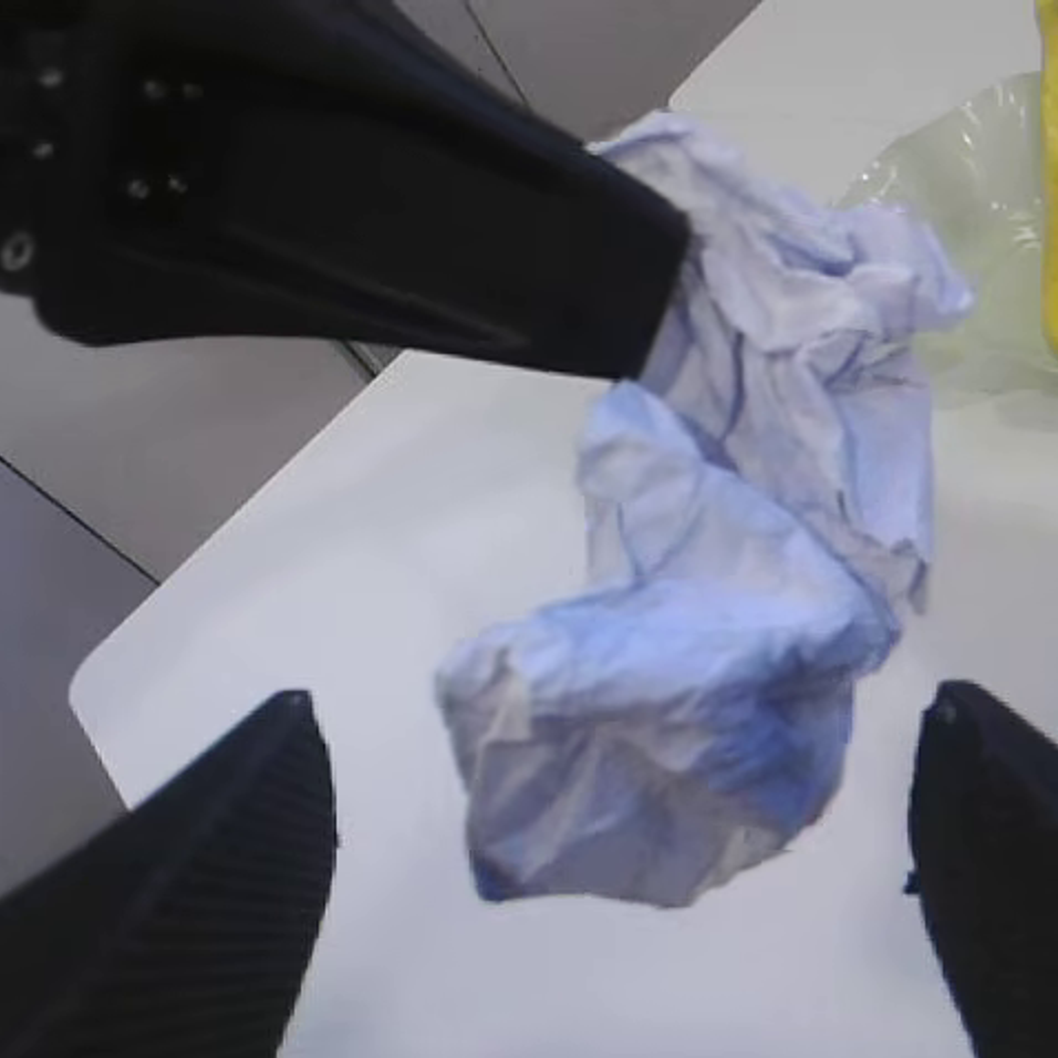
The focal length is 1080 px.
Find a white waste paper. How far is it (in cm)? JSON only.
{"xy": [651, 731], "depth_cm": 10.2}
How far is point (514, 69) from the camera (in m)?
1.468
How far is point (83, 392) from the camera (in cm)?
124.0
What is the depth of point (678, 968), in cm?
39.5
